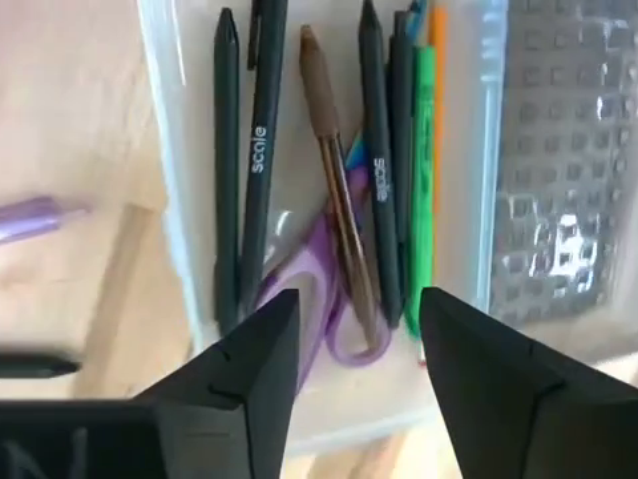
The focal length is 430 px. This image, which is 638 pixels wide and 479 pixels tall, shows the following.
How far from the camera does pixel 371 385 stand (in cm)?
23.5

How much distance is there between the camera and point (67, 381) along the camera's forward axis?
188 millimetres

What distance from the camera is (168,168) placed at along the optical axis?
172mm

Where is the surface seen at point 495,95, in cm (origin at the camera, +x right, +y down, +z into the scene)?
(8.2, -6.7, 19.9)

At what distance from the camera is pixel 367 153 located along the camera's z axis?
0.590 feet

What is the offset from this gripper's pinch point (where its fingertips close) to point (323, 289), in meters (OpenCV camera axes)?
(-0.011, 0.005, 0.093)

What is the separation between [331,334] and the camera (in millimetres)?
213

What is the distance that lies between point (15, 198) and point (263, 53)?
0.106 m

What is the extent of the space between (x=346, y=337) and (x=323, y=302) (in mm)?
25

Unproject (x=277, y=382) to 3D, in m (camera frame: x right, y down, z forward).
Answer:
(-0.007, 0.025, 0.076)

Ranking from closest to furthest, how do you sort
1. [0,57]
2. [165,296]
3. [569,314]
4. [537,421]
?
[537,421] < [0,57] < [165,296] < [569,314]

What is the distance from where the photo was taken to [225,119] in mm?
170

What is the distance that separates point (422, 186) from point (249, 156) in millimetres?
74

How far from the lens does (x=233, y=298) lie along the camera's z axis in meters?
0.187

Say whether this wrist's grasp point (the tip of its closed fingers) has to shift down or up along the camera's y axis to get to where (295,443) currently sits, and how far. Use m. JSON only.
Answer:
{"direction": "down", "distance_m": 0.092}

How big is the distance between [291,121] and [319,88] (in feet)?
0.062

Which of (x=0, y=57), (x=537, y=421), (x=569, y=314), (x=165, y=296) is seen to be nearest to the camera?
(x=537, y=421)

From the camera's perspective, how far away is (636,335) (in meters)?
0.271

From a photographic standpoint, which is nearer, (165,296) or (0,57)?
(0,57)

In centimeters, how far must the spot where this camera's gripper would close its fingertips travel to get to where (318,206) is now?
9.2

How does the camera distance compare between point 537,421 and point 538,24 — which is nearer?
point 537,421

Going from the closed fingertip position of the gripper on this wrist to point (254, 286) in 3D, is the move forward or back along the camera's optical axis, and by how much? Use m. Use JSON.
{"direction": "forward", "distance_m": 0.075}

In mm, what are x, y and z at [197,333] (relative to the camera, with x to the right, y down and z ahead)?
(-55, 43, 198)

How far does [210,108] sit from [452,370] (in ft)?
0.439

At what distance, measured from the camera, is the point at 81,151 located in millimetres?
162

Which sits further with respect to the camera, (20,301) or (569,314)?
(569,314)

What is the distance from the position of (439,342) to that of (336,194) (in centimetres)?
10.1
